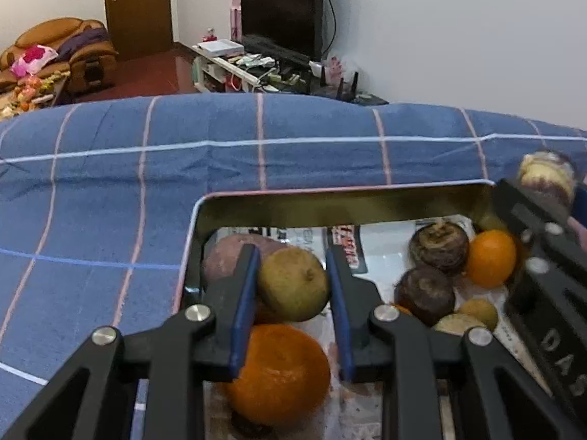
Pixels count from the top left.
Q: If the photo is cropped starting at the upper edge, would the kiwi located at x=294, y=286 be removed before the big orange located at x=282, y=385?
A: Yes
Q: If the smaller orange located at x=493, y=251 and the big orange located at x=282, y=385 got mixed up and traded places, where would the smaller orange located at x=493, y=251 sit relative to the big orange located at x=282, y=385 afterward, left or right?
A: Left
Q: Asked which side of the smaller orange located at x=493, y=251 the big orange located at x=282, y=385 is on, which answer would be the truth, left or right?
A: Left
Q: Using screen coordinates where y increases downward, is the dy needed to move a cursor from the big orange located at x=282, y=385 to the smaller orange located at x=493, y=251 positive or negative?
A: Negative
